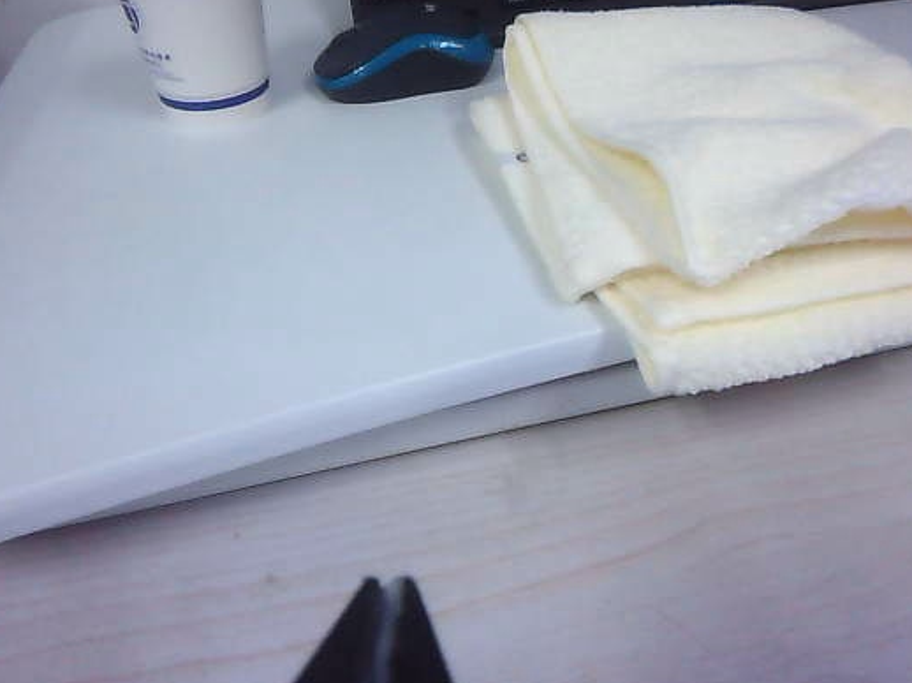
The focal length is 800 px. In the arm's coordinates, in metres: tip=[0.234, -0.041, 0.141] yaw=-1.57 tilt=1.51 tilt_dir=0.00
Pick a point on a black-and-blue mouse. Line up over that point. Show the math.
Black-and-blue mouse: pixel (404, 55)
Going straight down, the gripper lands: below the picture
Gap right in the picture ≈ -0.030 m
Gap up in the picture ≈ 0.337 m
Picture right, in the arm's axes = (cos(yaw), sin(yaw)) = (cos(-1.57), sin(-1.57)) = (0.001, -1.000)
Picture up, in the arm's axes = (-sin(yaw), cos(yaw)) = (1.000, 0.001)
Move = gap right × picture right + gap up × picture up = -0.030 × (0.001, -1.000) + 0.337 × (1.000, 0.001) = (0.337, 0.030) m
Goal = tip + move = (0.234, -0.041) + (0.337, 0.030) = (0.571, -0.011) m
Distance to move = √(0.337² + 0.030²) = 0.338 m
Lined up already (within 0.02 m)? 0.338 ≥ 0.02, so no
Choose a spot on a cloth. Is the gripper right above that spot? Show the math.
Cloth: pixel (756, 166)
Going straight down, the gripper lands: below the picture
Gap right in the picture ≈ 0.100 m
Gap up in the picture ≈ 0.183 m
Picture right, in the arm's axes = (cos(yaw), sin(yaw)) = (cos(-1.57), sin(-1.57)) = (0.001, -1.000)
Picture up, in the arm's axes = (-sin(yaw), cos(yaw)) = (1.000, 0.001)
Move = gap right × picture right + gap up × picture up = 0.100 × (0.001, -1.000) + 0.183 × (1.000, 0.001) = (0.183, -0.100) m
Goal = tip + move = (0.234, -0.041) + (0.183, -0.100) = (0.417, -0.141) m
Distance to move = √(0.183² + (-0.100)²) = 0.209 m
Lined up (within 0.02 m)? 0.209 ≥ 0.02, so no
